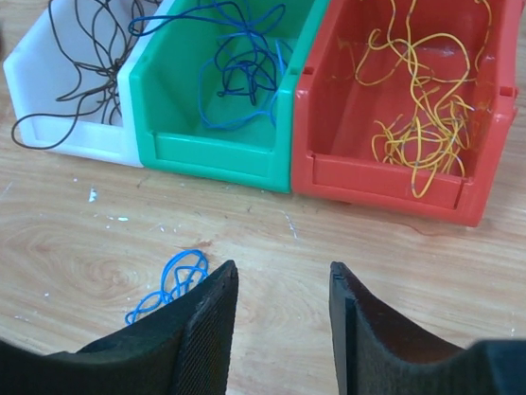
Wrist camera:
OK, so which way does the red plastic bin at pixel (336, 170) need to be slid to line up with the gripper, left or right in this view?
Left.
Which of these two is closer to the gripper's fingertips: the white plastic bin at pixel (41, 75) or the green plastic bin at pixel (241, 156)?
The green plastic bin.
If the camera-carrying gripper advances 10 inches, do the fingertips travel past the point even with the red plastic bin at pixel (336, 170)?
Yes.
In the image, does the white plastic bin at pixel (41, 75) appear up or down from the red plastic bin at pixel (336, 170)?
Up.
